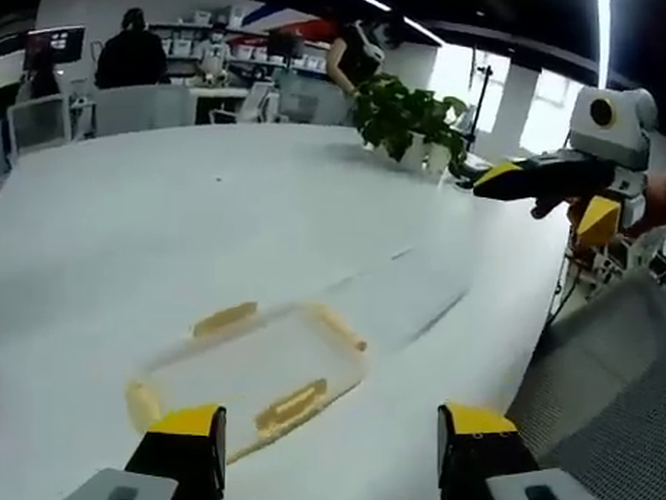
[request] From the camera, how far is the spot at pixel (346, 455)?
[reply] 18.2cm.
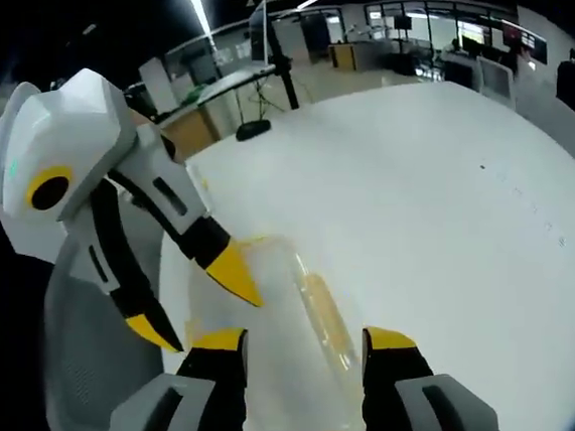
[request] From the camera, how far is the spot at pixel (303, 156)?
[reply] 40.1cm.
